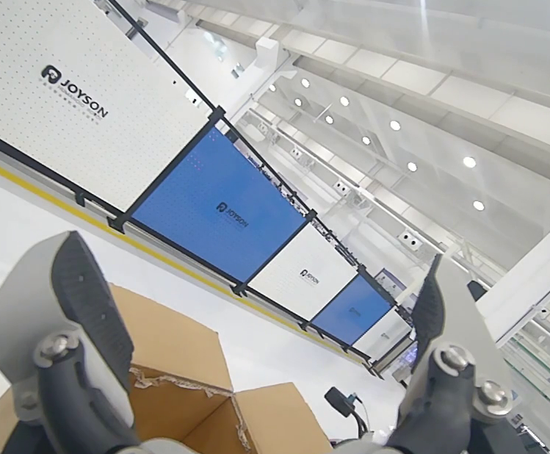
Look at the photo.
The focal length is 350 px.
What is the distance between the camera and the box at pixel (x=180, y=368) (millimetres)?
497 mm

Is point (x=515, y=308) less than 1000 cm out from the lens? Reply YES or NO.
YES

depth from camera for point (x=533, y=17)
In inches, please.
250.0 in

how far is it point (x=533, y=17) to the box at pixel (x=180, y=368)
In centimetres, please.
859.0 cm

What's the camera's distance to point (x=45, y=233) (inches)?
74.0 in

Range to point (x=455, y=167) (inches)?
344.2 in

